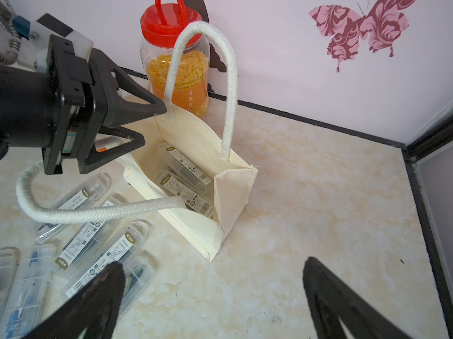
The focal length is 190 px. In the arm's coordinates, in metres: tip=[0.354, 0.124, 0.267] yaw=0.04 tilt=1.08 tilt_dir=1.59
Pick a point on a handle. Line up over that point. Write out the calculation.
Handle: at (196, 27)
Spot straight below the gripper: (208, 296)
Offset right in the image ≈ -0.021 m
Offset up in the image ≈ 0.203 m
Image right, in the arm's axes = (cos(yaw), sin(yaw)) = (cos(0.04), sin(0.04)) = (0.999, 0.040)
Image up, in the arm's axes = (-sin(yaw), cos(yaw)) = (-0.040, 0.999)
Move = offset right × image right + offset up × image up = -0.021 × (0.999, 0.040) + 0.203 × (-0.040, 0.999) = (-0.029, 0.202) m
Goal = tip + move = (0.354, 0.124) + (-0.029, 0.202) = (0.325, 0.326) m
Distance to move = √((-0.029)² + 0.202²) = 0.204 m
Lined up already (within 0.02 m)? 0.204 ≥ 0.02, so no
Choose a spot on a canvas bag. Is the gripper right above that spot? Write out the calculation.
Canvas bag: at (238, 172)
Spot straight below the gripper: (208, 296)
Offset right in the image ≈ 0.036 m
Offset up in the image ≈ 0.128 m
Image right, in the arm's axes = (cos(yaw), sin(yaw)) = (cos(0.04), sin(0.04)) = (0.999, 0.040)
Image up, in the arm's axes = (-sin(yaw), cos(yaw)) = (-0.040, 0.999)
Move = offset right × image right + offset up × image up = 0.036 × (0.999, 0.040) + 0.128 × (-0.040, 0.999) = (0.031, 0.129) m
Goal = tip + move = (0.354, 0.124) + (0.031, 0.129) = (0.385, 0.253) m
Distance to move = √(0.031² + 0.129²) = 0.133 m
Lined up (within 0.02 m)? 0.133 ≥ 0.02, so no
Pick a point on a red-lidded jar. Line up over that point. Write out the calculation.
Red-lidded jar: at (166, 18)
Spot straight below the gripper: (208, 296)
Offset right in the image ≈ -0.084 m
Offset up in the image ≈ 0.366 m
Image right, in the arm's axes = (cos(yaw), sin(yaw)) = (cos(0.04), sin(0.04)) = (0.999, 0.040)
Image up, in the arm's axes = (-sin(yaw), cos(yaw)) = (-0.040, 0.999)
Move = offset right × image right + offset up × image up = -0.084 × (0.999, 0.040) + 0.366 × (-0.040, 0.999) = (-0.099, 0.362) m
Goal = tip + move = (0.354, 0.124) + (-0.099, 0.362) = (0.255, 0.486) m
Distance to move = √((-0.099)² + 0.362²) = 0.375 m
Lined up already (within 0.02 m)? 0.375 ≥ 0.02, so no
